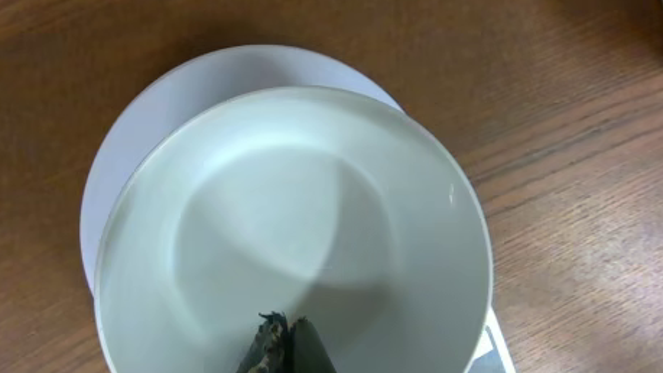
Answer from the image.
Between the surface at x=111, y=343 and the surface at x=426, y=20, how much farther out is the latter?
10 centimeters.
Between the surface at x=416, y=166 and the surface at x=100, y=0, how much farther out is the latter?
4 centimeters.
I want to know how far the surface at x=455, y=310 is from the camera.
16 centimeters.
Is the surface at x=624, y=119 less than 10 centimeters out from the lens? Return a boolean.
False
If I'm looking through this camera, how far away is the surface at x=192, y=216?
17 centimeters.
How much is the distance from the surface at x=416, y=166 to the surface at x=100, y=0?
16 centimeters.
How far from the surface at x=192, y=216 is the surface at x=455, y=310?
10 centimeters.
